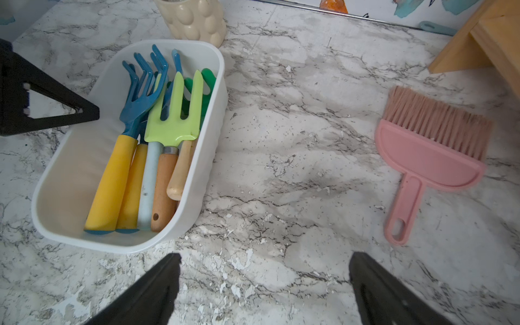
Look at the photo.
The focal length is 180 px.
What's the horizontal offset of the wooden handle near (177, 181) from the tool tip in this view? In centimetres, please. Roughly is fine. left by 8
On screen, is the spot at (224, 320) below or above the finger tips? below
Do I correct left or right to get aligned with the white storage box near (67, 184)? left
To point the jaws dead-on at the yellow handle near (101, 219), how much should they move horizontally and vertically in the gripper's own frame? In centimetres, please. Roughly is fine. left by 16, then down by 4
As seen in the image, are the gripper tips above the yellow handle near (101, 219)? no
